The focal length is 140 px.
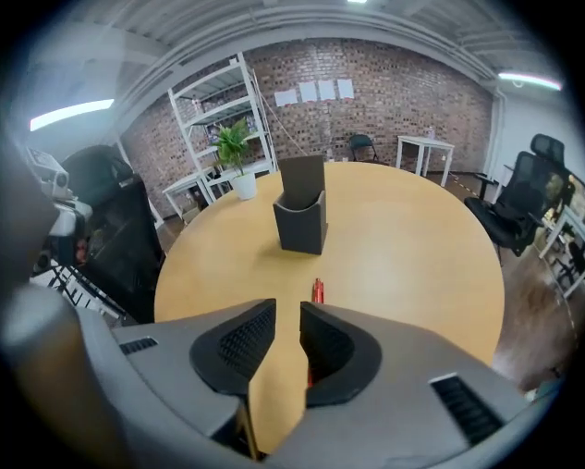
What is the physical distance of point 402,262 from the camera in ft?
0.66

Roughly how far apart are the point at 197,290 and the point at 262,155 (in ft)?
7.41

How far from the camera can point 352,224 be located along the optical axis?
11.81 inches

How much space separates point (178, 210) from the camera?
2.04 m

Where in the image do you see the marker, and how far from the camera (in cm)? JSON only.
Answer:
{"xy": [317, 291], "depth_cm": 19.5}

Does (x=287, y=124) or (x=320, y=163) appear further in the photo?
(x=287, y=124)

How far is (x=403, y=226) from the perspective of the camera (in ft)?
0.86

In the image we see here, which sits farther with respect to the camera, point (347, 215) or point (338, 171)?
point (338, 171)

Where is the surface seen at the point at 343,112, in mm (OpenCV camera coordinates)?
(747, -1777, 1578)

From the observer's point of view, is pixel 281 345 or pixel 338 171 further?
pixel 338 171

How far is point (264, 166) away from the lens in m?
1.68

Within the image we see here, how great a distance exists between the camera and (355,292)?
18.5 centimetres

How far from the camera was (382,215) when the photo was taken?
30.5 centimetres

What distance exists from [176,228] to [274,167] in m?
2.12

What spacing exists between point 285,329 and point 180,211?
9.221 feet

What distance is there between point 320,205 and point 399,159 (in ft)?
9.04

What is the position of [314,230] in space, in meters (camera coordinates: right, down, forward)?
(0.037, -0.006, 0.231)

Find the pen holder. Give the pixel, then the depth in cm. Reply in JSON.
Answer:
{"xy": [302, 215], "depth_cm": 22.3}

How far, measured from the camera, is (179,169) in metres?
2.04
